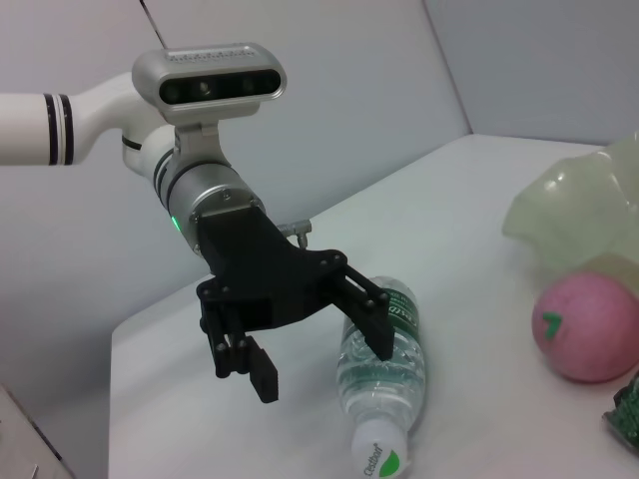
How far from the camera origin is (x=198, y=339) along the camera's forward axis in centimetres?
67.2

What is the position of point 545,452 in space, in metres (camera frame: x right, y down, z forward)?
(0.122, 0.117, 0.338)

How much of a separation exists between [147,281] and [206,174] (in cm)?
49.5

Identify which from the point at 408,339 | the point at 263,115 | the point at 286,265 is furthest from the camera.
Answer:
the point at 263,115

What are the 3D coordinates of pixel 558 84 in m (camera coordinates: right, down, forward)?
(0.267, -0.180, 0.700)

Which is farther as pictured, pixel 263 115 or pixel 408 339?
pixel 263 115

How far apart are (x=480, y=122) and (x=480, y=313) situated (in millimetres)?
486

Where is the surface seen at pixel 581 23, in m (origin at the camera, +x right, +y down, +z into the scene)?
(0.260, -0.221, 0.621)

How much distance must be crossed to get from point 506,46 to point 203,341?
50.6cm

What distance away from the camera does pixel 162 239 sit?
0.86 metres

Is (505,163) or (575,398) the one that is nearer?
(575,398)

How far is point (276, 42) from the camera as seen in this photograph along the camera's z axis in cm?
84.0

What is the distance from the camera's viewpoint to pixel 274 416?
479mm

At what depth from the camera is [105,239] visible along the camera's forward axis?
82.9 cm

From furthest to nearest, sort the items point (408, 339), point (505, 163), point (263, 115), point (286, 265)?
point (263, 115) → point (505, 163) → point (408, 339) → point (286, 265)

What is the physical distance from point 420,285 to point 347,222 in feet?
0.84

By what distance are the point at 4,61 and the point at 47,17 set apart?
75 millimetres

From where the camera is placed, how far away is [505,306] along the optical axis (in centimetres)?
48.1

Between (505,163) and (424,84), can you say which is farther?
(424,84)

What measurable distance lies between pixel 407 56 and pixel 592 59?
1.014ft

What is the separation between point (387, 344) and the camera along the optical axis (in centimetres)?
33.5

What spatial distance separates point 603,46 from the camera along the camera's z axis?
61.1 cm

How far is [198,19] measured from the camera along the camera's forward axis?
0.81 metres
